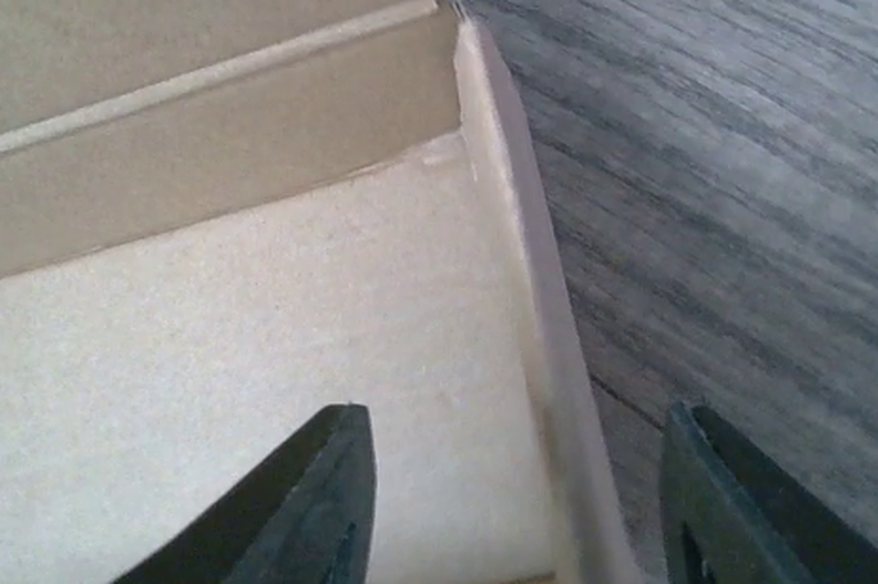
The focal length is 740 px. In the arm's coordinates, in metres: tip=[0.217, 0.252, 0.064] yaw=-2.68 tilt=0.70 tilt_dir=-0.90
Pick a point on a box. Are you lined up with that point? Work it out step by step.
Box: pixel (224, 188)
Spot straight below the gripper: (561, 422)
Error right in the image ≈ -0.069 m
Error up in the image ≈ 0.047 m
Image right, in the arm's axes = (cos(yaw), sin(yaw)) = (cos(-2.68), sin(-2.68)) = (-0.895, -0.445)
Image up, in the arm's axes = (-sin(yaw), cos(yaw)) = (0.445, -0.895)
Move = error right × image right + error up × image up = -0.069 × (-0.895, -0.445) + 0.047 × (0.445, -0.895) = (0.083, -0.011) m
Goal = tip + move = (0.217, 0.252) + (0.083, -0.011) = (0.300, 0.241) m
Length of the move = √(0.083² + (-0.011)²) = 0.084 m
Lined up (within 0.02 m)? 0.084 ≥ 0.02, so no
